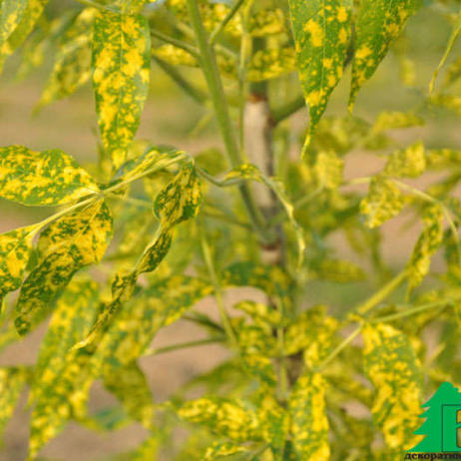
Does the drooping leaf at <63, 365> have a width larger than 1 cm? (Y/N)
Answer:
Y
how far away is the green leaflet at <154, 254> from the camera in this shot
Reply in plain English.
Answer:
About 36.2 cm from the camera.
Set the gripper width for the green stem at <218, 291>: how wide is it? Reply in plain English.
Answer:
0.4 cm
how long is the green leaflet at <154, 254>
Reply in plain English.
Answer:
About 8.8 cm, I think.
